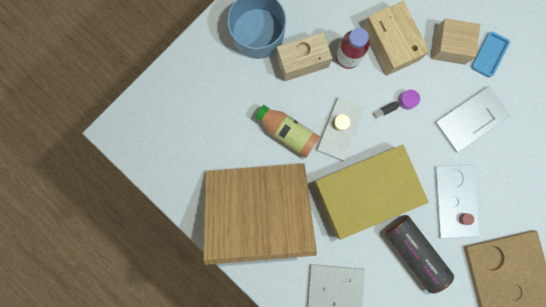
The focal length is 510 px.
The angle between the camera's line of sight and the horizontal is 85 degrees.
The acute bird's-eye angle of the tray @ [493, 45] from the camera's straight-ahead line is 28 degrees.
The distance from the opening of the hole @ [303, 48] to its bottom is 1.5 cm.
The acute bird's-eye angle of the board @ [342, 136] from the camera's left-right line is 68 degrees.
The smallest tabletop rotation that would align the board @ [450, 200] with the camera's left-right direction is 88 degrees.
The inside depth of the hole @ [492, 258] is 1.2 cm.
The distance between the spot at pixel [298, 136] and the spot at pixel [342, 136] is 8.8 cm.
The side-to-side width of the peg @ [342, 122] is 2.6 cm.
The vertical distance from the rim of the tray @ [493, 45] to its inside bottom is 0.8 cm.
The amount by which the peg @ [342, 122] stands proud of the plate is 2.1 cm.
